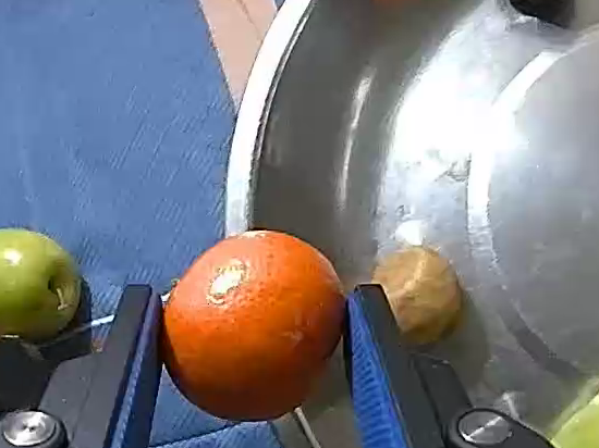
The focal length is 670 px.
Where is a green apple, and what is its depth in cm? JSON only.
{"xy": [10, 281], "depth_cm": 19.6}
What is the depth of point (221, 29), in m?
0.230
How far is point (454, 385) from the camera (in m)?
0.089
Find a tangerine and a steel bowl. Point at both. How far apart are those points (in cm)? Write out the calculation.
Tangerine: at (258, 310), depth ≈ 10.9 cm
Steel bowl: at (410, 109), depth ≈ 19.7 cm
Offset in the image plane ≈ 6.0 cm
Depth offset = 19.7 − 10.9 = 8.8 cm
Straight-line distance = √(offset in the image plane² + depth offset²) = √(6.0² + 8.8²) = 10.7 cm
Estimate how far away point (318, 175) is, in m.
0.188
